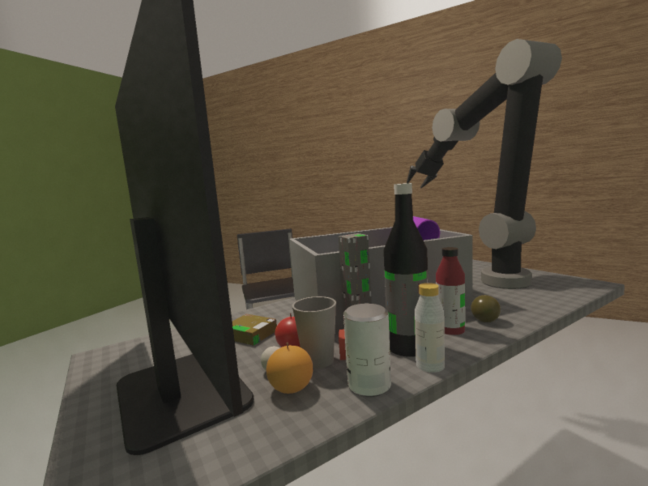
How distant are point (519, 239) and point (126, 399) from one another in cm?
94.0

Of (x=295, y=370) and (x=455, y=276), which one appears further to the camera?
(x=455, y=276)

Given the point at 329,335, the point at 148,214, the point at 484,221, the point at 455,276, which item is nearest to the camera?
the point at 148,214

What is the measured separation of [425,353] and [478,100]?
0.742 meters

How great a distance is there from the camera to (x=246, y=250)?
262.8 centimetres

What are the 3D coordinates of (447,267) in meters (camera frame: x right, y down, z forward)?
(0.239, 0.048, 0.669)

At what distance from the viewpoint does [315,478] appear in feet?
4.627

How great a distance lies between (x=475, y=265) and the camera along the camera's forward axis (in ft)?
3.889

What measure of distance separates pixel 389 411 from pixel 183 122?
434 mm

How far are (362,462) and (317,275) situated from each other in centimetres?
117.1

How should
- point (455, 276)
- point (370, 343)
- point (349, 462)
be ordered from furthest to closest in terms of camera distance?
point (349, 462), point (455, 276), point (370, 343)

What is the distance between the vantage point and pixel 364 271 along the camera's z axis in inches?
27.04

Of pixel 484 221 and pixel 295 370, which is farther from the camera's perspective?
pixel 484 221

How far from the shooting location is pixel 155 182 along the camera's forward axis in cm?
42.5

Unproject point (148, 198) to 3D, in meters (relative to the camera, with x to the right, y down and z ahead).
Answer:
(-0.253, -0.064, 0.500)

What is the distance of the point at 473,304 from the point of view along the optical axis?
2.383ft

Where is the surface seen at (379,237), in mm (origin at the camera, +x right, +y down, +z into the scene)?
(162, -15, 1010)

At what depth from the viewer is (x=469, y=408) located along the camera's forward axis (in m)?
1.762

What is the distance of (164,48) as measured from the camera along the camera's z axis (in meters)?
0.287

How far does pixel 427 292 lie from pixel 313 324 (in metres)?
0.191

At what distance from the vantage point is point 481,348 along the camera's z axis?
2.037 feet

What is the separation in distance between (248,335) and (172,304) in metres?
0.261

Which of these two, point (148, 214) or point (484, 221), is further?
point (484, 221)
